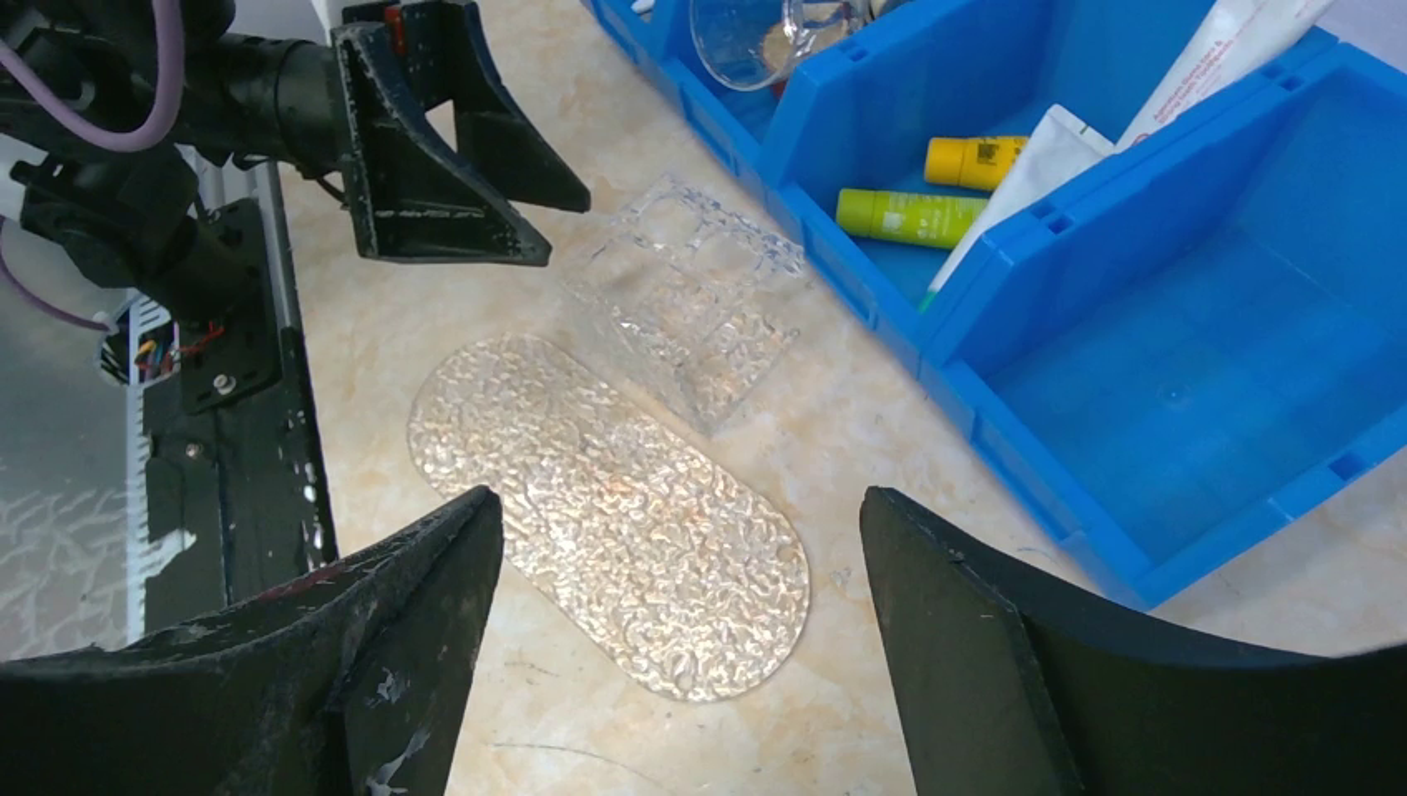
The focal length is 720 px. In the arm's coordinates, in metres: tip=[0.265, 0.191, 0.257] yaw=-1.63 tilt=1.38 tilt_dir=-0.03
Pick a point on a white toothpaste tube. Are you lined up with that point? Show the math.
White toothpaste tube: at (1238, 45)
Going straight down, the gripper lands at: (766, 677)
Offset right in the picture ≈ 0.254 m
Offset up in the picture ≈ 0.272 m
Picture right, in the arm's axes = (cos(yaw), sin(yaw)) = (cos(-1.63), sin(-1.63)) = (-0.059, -0.998)
Picture up, in the arm's axes = (-sin(yaw), cos(yaw)) = (0.998, -0.059)
Move = offset right * picture right + offset up * picture up = 0.254 * (-0.059, -0.998) + 0.272 * (0.998, -0.059) = (0.256, -0.270) m
Goal = tip + move = (0.265, 0.191) + (0.256, -0.270) = (0.521, -0.079) m
Distance to move = sqrt(0.256^2 + (-0.270)^2) = 0.372 m
Lined up (within 0.02 m)? 0.372 >= 0.02, so no
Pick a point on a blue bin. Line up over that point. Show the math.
Blue bin: at (1120, 397)
Going straight down, the gripper lands at: (766, 677)
Offset right in the picture ≈ 0.201 m
Offset up in the picture ≈ 0.139 m
Picture right, in the arm's axes = (cos(yaw), sin(yaw)) = (cos(-1.63), sin(-1.63)) = (-0.059, -0.998)
Picture up, in the arm's axes = (-sin(yaw), cos(yaw)) = (0.998, -0.059)
Move = offset right * picture right + offset up * picture up = 0.201 * (-0.059, -0.998) + 0.139 * (0.998, -0.059) = (0.127, -0.209) m
Goal = tip + move = (0.265, 0.191) + (0.127, -0.209) = (0.392, -0.018) m
Distance to move = sqrt(0.127^2 + (-0.209)^2) = 0.245 m
Lined up before the move (within 0.02 m)? 0.245 >= 0.02, so no
